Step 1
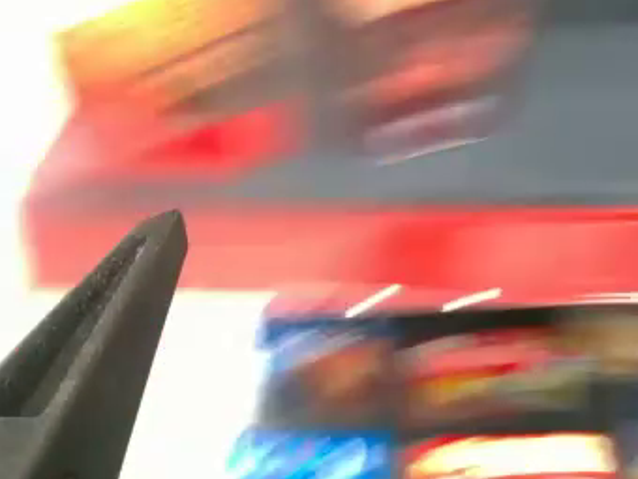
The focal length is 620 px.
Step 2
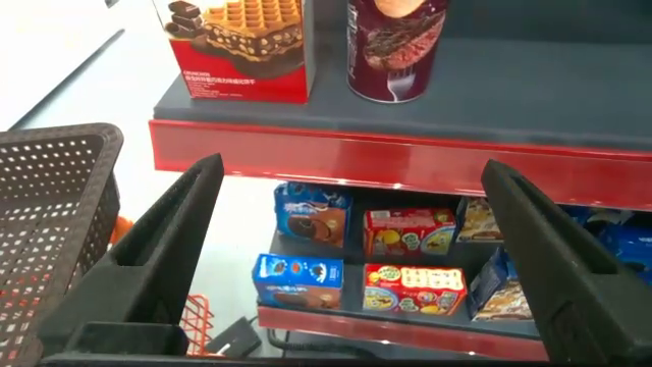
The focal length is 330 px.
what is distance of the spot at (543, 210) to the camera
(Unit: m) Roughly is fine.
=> 0.10
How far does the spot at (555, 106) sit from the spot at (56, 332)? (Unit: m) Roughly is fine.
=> 0.30
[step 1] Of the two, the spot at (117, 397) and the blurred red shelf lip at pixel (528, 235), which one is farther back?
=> blurred red shelf lip at pixel (528, 235)
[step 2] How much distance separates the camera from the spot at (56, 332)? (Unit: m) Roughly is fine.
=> 0.06
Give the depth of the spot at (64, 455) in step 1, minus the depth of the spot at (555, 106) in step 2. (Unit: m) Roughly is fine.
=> -0.16
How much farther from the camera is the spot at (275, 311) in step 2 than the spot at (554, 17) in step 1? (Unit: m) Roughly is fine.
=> 0.19
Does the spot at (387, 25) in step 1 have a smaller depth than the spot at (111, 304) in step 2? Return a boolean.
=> false
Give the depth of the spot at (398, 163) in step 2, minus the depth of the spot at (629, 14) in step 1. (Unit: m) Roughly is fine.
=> -0.10
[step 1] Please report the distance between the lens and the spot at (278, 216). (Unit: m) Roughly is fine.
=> 0.24
